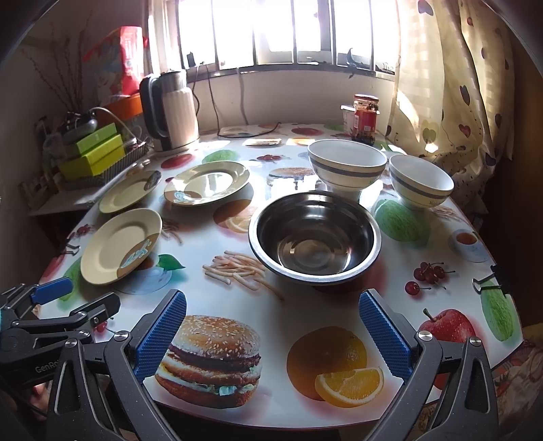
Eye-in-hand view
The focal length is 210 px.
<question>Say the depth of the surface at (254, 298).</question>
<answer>185 millimetres</answer>
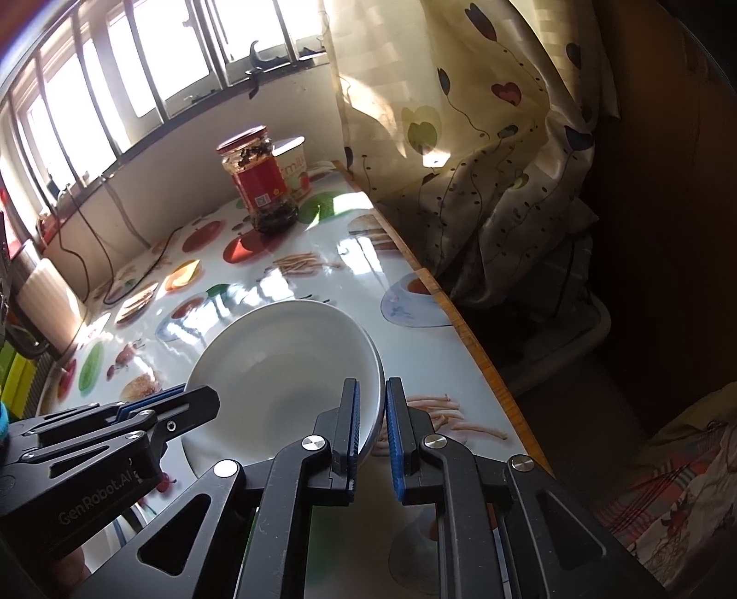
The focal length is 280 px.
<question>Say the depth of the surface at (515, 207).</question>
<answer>335 millimetres</answer>
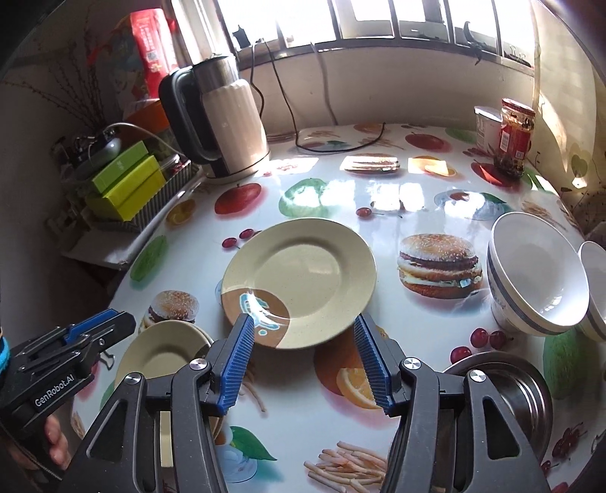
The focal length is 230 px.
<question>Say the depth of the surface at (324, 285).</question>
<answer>211 millimetres</answer>
